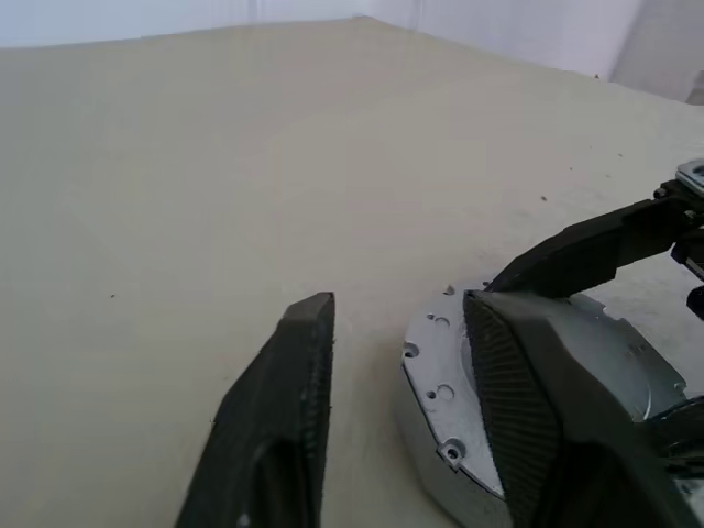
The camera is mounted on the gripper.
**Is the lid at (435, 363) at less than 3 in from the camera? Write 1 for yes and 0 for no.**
0

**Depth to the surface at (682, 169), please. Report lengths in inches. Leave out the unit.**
6.1

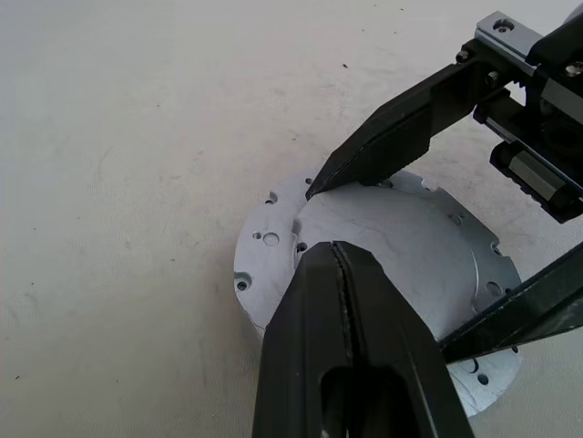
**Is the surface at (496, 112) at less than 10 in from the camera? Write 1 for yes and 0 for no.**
1

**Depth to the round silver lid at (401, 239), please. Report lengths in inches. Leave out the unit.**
4.7

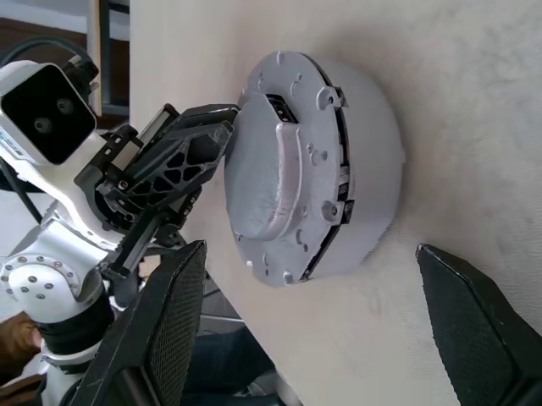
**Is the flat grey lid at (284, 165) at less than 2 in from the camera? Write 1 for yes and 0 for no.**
0

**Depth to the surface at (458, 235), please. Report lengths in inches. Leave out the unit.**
3.8

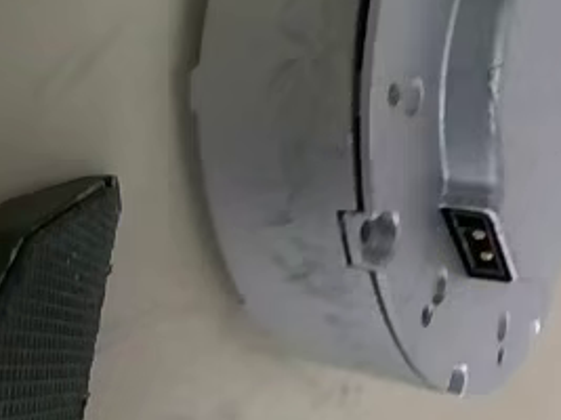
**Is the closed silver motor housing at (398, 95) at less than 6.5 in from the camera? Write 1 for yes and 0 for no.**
1

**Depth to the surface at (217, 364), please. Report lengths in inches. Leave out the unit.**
5.0

